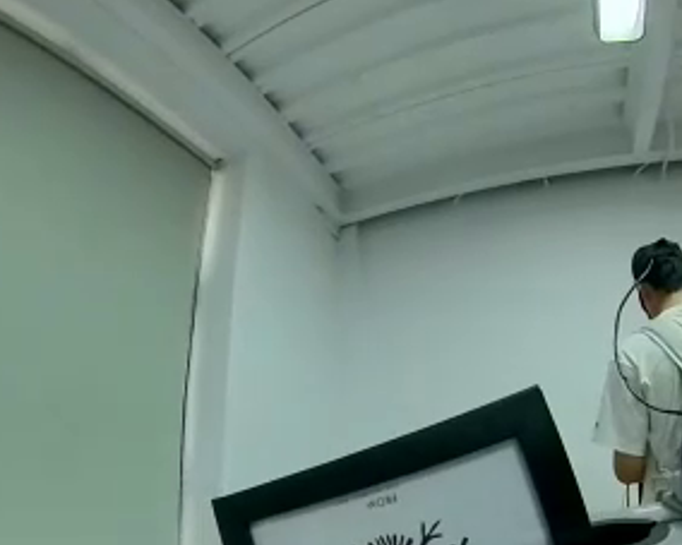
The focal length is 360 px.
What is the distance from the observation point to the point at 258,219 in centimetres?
193.0

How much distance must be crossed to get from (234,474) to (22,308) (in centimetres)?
101.9

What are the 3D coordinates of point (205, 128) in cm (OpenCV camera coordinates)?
(-67.8, -77.6, 186.9)

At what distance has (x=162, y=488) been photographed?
1.17 metres

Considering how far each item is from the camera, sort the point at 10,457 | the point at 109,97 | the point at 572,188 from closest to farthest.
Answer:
the point at 10,457 → the point at 109,97 → the point at 572,188

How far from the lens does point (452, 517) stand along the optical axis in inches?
4.65

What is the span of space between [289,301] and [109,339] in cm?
99.6

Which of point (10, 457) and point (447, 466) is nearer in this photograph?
point (447, 466)

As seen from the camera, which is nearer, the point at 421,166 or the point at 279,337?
the point at 279,337

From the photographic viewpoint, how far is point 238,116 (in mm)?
1918

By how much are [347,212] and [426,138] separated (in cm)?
71.9

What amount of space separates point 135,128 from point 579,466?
109.17 inches

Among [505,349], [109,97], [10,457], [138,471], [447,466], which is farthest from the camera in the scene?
[505,349]

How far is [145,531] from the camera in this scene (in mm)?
1022

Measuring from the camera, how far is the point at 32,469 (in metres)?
0.78

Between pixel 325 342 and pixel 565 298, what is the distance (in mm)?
1474

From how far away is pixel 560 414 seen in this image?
5.719ft

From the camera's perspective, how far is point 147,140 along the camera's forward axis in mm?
1639

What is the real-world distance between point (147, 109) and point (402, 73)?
1.32 metres

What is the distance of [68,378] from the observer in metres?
1.01

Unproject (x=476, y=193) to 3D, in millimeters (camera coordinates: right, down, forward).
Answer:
(921, -569, 2542)

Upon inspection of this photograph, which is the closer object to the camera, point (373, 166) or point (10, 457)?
point (10, 457)

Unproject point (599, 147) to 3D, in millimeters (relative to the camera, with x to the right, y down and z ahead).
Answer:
(1642, -899, 2197)
